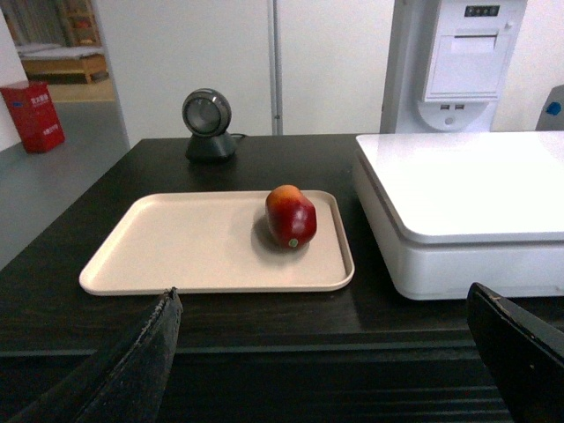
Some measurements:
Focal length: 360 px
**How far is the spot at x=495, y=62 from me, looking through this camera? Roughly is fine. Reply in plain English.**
The depth at the spot at x=495, y=62 is 54 cm.

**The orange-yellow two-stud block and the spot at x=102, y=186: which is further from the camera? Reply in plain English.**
This image doesn't seem to have an orange-yellow two-stud block in it.

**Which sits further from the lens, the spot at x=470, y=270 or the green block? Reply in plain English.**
This image doesn't seem to have a green block in it.

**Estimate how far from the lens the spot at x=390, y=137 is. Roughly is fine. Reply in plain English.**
In camera coordinates, the spot at x=390, y=137 has a depth of 54 cm.

